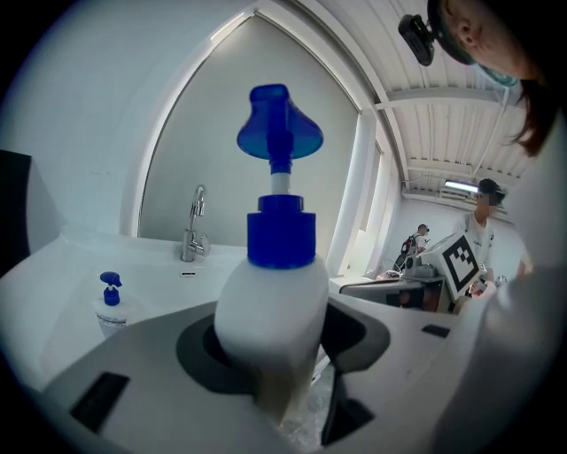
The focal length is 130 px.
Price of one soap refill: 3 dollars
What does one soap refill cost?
One soap refill costs 3 dollars.
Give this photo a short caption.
Gripping a pump bottle by the sink
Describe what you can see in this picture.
A white bottle with a blue pump top stands between the gripper's jaws, with a white sink, a mirror and a similar bottle behind it and a few people off to the right.
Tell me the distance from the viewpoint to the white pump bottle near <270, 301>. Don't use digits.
Six centimetres.
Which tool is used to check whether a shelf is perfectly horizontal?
A spirit level
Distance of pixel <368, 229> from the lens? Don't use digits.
Two hundred three centimetres.
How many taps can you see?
There is one tap.
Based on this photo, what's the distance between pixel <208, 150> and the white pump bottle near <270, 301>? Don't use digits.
Seventy centimetres.
